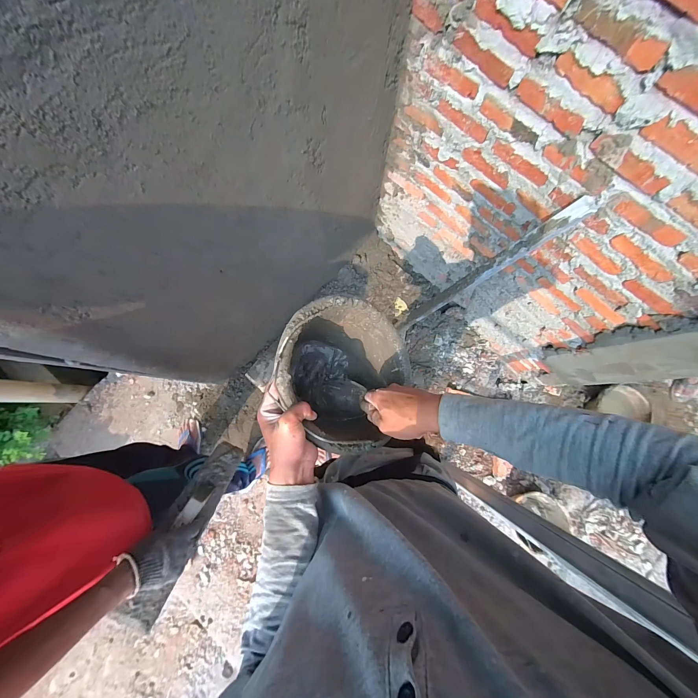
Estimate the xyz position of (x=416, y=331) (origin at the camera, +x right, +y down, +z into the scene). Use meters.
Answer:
(0.343, -0.090, 1.480)

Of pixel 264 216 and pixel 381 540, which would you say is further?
pixel 264 216

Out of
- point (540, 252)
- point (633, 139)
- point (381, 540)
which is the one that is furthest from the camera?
point (540, 252)

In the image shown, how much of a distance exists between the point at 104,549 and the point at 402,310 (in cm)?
131.1

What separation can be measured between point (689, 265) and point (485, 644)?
2.841 feet

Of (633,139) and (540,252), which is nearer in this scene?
(633,139)

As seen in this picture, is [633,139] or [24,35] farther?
[633,139]

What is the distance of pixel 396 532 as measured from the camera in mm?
283

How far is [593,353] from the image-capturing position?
1.00 m

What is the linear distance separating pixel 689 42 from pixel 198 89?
2.380 feet

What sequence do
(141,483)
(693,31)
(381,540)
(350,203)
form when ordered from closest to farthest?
(381,540)
(693,31)
(141,483)
(350,203)

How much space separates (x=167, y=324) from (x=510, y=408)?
83.0 centimetres

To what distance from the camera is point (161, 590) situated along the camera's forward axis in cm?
62.3

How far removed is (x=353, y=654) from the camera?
0.637 feet

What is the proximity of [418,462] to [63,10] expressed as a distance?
740 mm

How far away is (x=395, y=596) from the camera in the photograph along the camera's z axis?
225 millimetres

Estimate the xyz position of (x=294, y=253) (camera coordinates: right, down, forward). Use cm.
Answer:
(-19.2, -33.8, 104.0)

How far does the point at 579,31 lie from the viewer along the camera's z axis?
489 mm

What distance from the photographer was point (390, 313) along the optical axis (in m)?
1.48

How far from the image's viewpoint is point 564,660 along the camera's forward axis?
157 millimetres

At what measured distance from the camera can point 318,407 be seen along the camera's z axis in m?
0.55

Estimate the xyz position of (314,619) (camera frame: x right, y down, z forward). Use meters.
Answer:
(-0.030, 0.231, 0.251)

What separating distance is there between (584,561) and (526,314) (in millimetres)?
806
